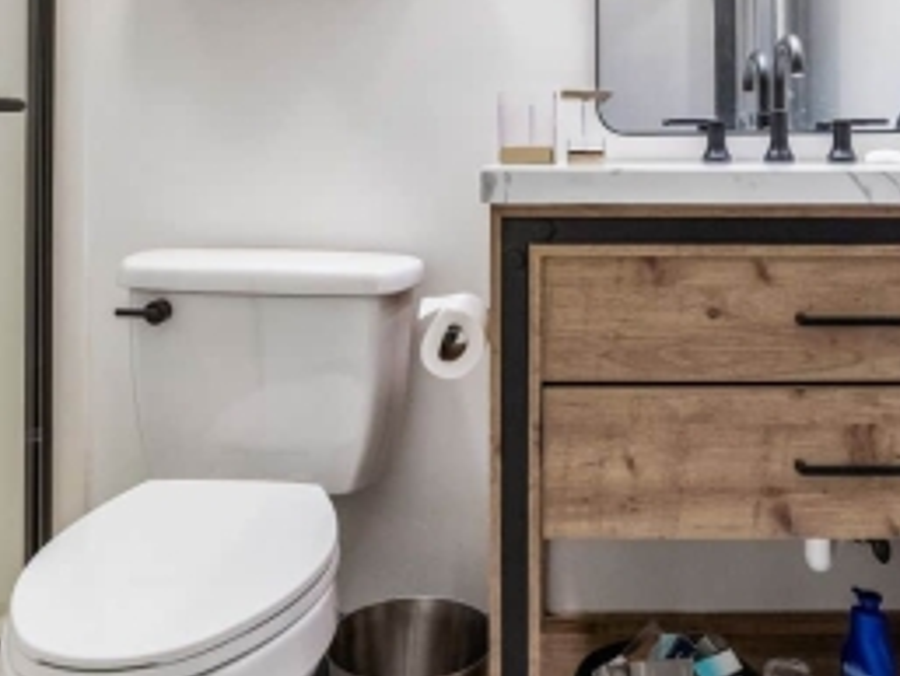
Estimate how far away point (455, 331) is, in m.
1.248
